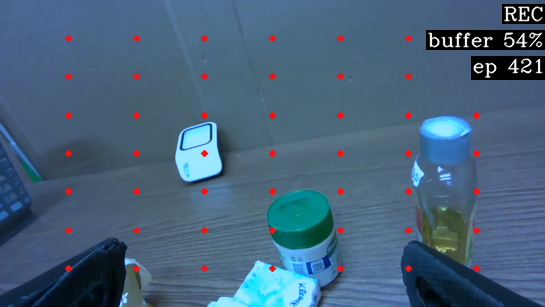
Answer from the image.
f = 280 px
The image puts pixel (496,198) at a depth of 32.9 cm.
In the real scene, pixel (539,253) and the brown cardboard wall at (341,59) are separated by 41.3 cm, point to point.
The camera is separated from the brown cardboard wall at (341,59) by 54.1 cm.
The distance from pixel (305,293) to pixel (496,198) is 26.3 cm.
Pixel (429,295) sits 8.1 cm from the camera.
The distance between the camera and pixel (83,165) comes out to 84.4 cm.
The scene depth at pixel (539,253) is 25.6 cm.
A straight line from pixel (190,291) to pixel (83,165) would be 71.9 cm long.
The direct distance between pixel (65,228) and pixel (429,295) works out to 66.2 cm.
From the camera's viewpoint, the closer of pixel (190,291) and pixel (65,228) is pixel (190,291).
